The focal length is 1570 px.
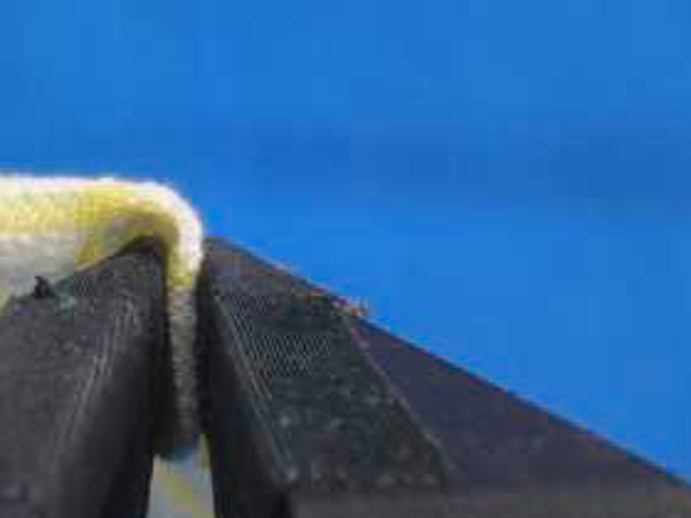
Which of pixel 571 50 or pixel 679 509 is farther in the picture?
pixel 571 50

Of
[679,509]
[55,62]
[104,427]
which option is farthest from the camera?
[55,62]

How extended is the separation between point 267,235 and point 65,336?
0.197 m

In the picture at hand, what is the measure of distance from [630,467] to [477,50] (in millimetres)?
264

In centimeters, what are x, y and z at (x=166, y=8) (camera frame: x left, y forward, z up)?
(3.8, 33.5, 5.4)

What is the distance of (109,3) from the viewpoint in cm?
33.2

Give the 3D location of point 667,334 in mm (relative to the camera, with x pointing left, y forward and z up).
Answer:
(-66, 335, -16)

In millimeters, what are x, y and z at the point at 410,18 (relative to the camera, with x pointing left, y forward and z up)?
(-14, 352, 54)

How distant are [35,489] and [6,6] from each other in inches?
9.72

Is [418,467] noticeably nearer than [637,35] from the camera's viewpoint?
Yes

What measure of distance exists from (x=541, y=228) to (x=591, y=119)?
0.102ft

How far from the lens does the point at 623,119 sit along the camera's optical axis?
14.00 inches

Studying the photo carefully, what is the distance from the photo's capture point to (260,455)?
0.104 m

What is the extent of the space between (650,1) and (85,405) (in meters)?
0.286

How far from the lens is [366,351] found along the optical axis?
12.3 cm

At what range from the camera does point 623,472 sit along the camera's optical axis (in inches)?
3.76

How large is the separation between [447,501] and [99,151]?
23.2 centimetres

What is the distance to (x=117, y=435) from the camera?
0.394ft

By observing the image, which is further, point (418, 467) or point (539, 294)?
point (539, 294)

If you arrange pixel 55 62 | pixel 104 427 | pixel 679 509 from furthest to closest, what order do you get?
pixel 55 62
pixel 104 427
pixel 679 509

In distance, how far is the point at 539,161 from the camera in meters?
0.345

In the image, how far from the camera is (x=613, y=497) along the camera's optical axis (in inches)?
3.68

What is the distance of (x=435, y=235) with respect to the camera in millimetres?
331
